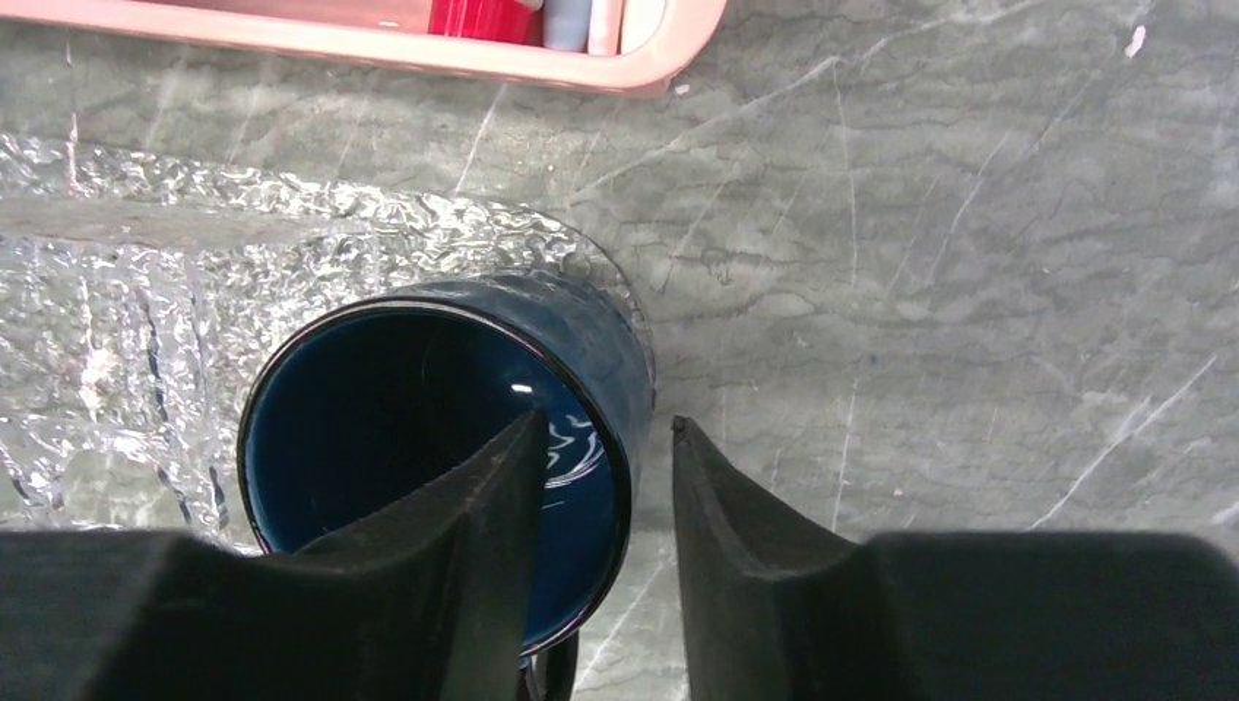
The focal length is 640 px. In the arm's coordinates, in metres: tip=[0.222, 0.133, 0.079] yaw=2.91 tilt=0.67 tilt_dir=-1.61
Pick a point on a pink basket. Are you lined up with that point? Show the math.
Pink basket: at (338, 29)
Spot straight below the gripper: (622, 398)
Gap right in the picture: about -0.050 m
Gap up in the picture: about 0.084 m
Picture right, in the arm's axes = (cos(yaw), sin(yaw)) = (cos(2.91), sin(2.91)) = (-0.973, 0.230)
Picture up, in the arm's axes = (-sin(yaw), cos(yaw)) = (-0.230, -0.973)
Move = gap right * picture right + gap up * picture up = -0.050 * (-0.973, 0.230) + 0.084 * (-0.230, -0.973) = (0.029, -0.093) m
Target = tip + move = (0.222, 0.133) + (0.029, -0.093) = (0.251, 0.040) m
Length of the move = sqrt(0.029^2 + (-0.093)^2) = 0.097 m
Lined up (within 0.02 m)? 0.097 >= 0.02, so no
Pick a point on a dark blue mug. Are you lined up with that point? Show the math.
Dark blue mug: at (393, 386)
Spot straight below the gripper: (622, 398)
Gap right in the picture: about -0.073 m
Gap up in the picture: about -0.003 m
Picture right, in the arm's axes = (cos(yaw), sin(yaw)) = (cos(2.91), sin(2.91)) = (-0.973, 0.230)
Picture up, in the arm's axes = (-sin(yaw), cos(yaw)) = (-0.230, -0.973)
Move = gap right * picture right + gap up * picture up = -0.073 * (-0.973, 0.230) + (-0.003) * (-0.230, -0.973) = (0.072, -0.014) m
Target = tip + move = (0.222, 0.133) + (0.072, -0.014) = (0.294, 0.119) m
Length of the move = sqrt(0.072^2 + (-0.014)^2) = 0.073 m
Lined up (within 0.02 m)? 0.073 >= 0.02, so no
